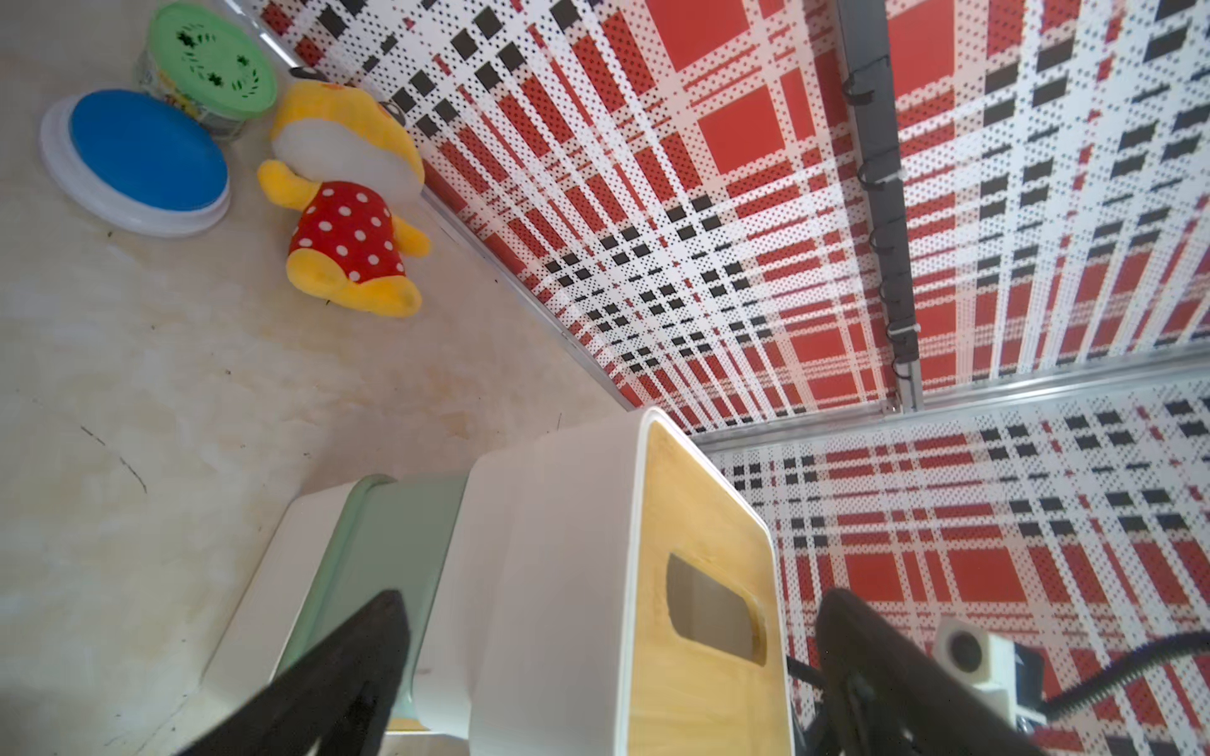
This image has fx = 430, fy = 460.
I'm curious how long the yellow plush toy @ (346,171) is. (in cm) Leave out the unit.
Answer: 17.4
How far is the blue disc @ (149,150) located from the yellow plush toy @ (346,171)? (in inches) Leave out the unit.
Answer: 4.6
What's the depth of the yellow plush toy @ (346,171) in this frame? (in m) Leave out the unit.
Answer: 0.359
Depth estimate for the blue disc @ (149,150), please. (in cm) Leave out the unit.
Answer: 27.8
